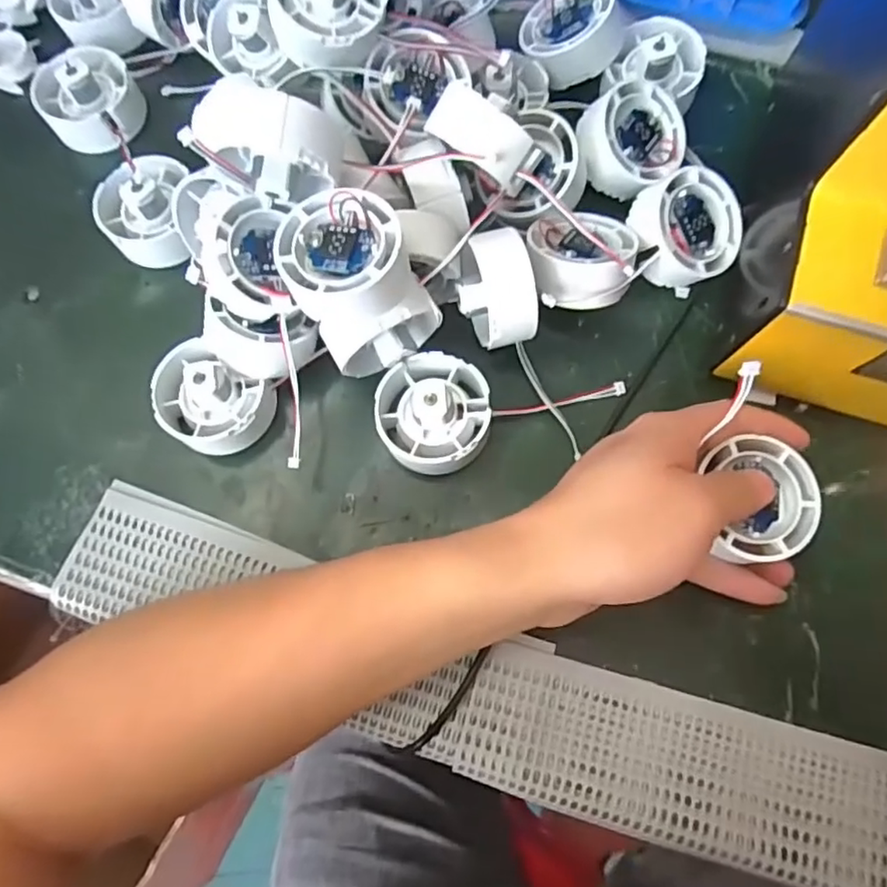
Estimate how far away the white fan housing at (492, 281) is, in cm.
30.2
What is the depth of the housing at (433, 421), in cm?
30.0
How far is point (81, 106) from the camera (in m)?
0.343
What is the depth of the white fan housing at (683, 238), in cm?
31.7
